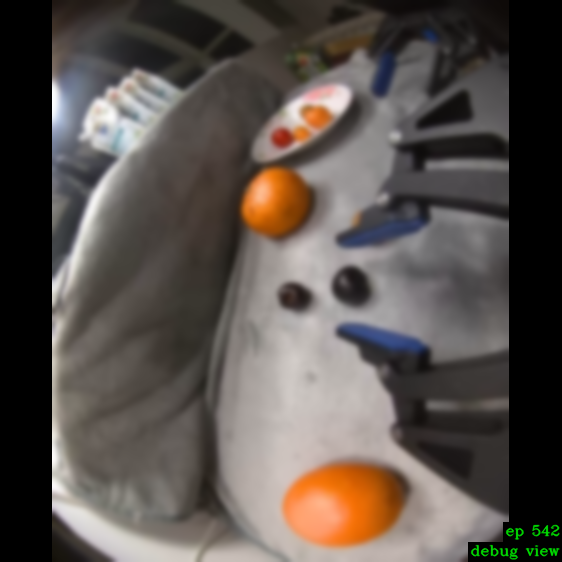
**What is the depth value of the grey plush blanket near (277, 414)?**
6.2 inches

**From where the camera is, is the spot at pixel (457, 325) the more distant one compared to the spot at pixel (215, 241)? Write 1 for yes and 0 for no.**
0

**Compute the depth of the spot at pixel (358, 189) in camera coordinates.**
7.0 inches

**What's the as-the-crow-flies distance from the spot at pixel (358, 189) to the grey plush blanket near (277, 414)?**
8.3 inches

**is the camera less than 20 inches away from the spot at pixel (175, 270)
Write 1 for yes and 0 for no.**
1

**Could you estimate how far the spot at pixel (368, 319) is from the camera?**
5.5 inches

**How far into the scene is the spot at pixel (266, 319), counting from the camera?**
7.9 inches

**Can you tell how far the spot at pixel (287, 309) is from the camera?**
7.4 inches

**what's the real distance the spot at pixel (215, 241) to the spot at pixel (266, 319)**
4.4 inches

